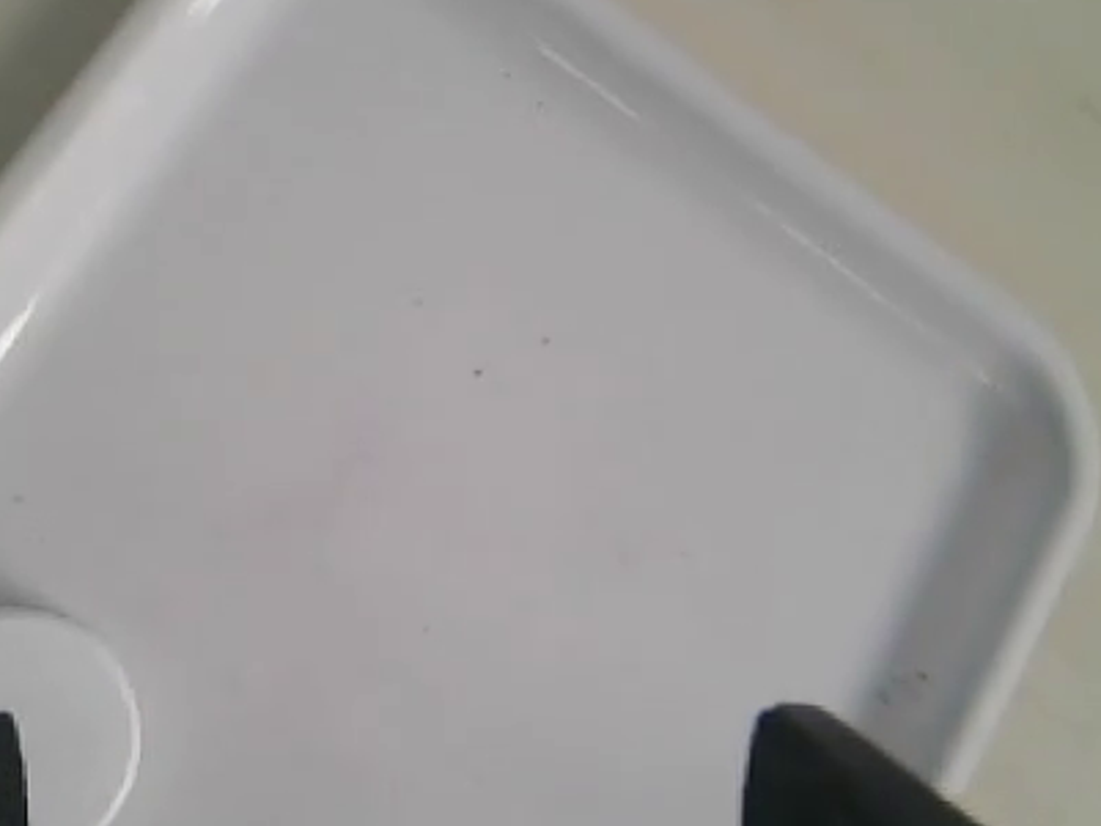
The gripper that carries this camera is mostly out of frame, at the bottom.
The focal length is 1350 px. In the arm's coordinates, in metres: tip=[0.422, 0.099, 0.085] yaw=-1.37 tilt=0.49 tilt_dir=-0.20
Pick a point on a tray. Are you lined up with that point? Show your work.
Tray: at (473, 418)
Where the gripper would land: (238, 690)
Gap right in the image ≈ 0.040 m
Gap up in the image ≈ 0.048 m
Image right, in the arm's axes = (cos(yaw), sin(yaw)) = (cos(-1.37), sin(-1.37)) = (0.199, -0.980)
Image up, in the arm's axes = (-sin(yaw), cos(yaw)) = (0.980, 0.199)
Move = gap right * image right + gap up * image up = 0.040 * (0.199, -0.980) + 0.048 * (0.980, 0.199) = (0.055, -0.030) m
Target = tip + move = (0.422, 0.099) + (0.055, -0.030) = (0.477, 0.069) m
Distance to move = sqrt(0.055^2 + (-0.030)^2) = 0.063 m
Lined up (within 0.02 m)? 0.063 >= 0.02, so no
